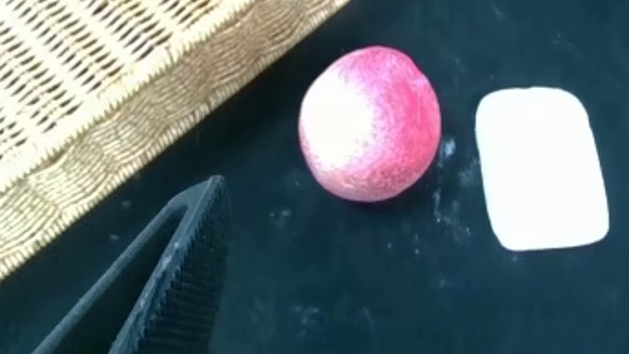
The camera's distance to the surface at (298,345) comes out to 28.8 centimeters.
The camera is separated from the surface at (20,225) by 28.2 centimeters.
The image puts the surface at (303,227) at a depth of 30.7 centimeters.
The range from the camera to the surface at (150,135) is 30.3 centimeters.
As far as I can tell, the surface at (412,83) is 26.1 centimeters from the camera.
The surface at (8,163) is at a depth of 25.0 centimeters.
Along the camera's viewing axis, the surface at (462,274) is 29.6 centimeters out.
